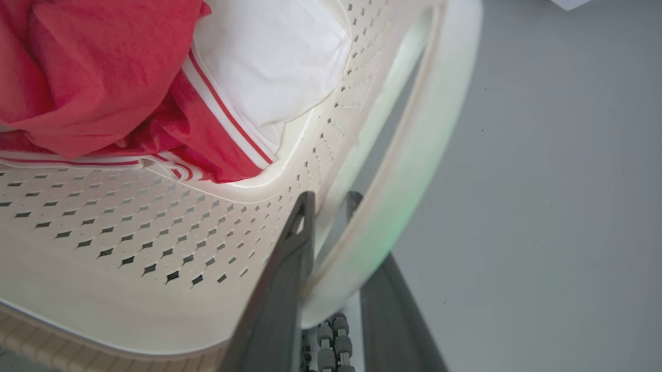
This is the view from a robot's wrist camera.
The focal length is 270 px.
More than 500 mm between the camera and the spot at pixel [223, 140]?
No
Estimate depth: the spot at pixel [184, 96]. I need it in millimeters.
Approximately 216 mm
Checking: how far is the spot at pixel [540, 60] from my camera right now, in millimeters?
Approximately 400 mm
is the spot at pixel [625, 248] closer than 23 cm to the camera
No
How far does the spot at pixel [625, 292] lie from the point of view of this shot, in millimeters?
Approximately 433 mm
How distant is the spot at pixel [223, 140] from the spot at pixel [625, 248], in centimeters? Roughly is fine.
Approximately 63 cm
